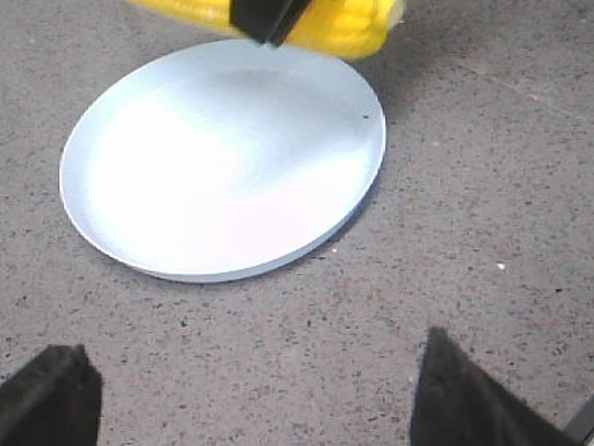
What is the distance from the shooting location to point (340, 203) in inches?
15.31

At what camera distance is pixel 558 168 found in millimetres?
397

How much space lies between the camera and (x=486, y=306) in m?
0.349

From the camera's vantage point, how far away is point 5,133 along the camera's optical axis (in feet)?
1.546

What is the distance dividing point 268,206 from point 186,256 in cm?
5.2

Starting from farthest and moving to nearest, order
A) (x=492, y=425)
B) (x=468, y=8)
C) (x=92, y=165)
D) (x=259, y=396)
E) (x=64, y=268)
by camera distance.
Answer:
(x=468, y=8) > (x=92, y=165) > (x=64, y=268) > (x=259, y=396) > (x=492, y=425)

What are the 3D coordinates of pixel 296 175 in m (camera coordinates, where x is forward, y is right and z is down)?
(0.410, 0.000, -0.026)

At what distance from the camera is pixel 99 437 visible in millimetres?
328

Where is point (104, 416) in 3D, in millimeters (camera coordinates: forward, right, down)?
(334, -87, 88)

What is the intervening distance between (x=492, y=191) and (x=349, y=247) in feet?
0.265

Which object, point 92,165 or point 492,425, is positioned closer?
point 492,425

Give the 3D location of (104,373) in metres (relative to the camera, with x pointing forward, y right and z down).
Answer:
(0.348, -0.091, 0.071)

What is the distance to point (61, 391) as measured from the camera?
3.95 inches

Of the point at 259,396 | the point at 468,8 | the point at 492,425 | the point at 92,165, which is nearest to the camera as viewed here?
the point at 492,425

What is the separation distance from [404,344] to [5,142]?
285 mm

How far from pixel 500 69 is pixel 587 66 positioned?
0.047 m

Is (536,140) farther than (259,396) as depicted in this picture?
Yes

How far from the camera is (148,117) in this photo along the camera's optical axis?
0.454 m

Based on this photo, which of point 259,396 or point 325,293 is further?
point 325,293

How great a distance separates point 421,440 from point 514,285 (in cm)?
25.0

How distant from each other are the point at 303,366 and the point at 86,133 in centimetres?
19.7

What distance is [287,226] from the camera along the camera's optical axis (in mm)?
386

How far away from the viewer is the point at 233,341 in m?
0.351
